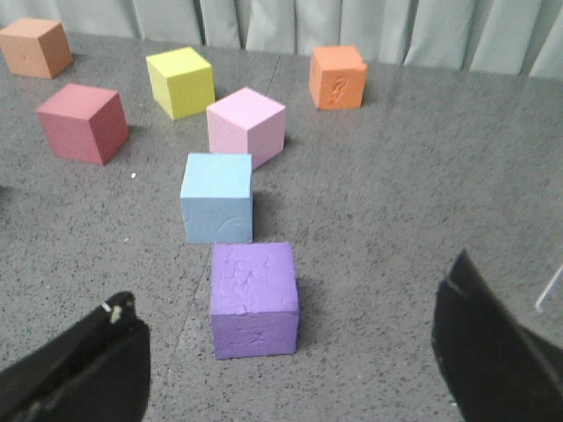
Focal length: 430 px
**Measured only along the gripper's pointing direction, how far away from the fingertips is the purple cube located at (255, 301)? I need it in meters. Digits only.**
0.147

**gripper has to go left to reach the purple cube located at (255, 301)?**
yes

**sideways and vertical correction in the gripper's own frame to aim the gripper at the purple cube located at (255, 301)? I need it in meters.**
0.019 to the left, 0.092 down

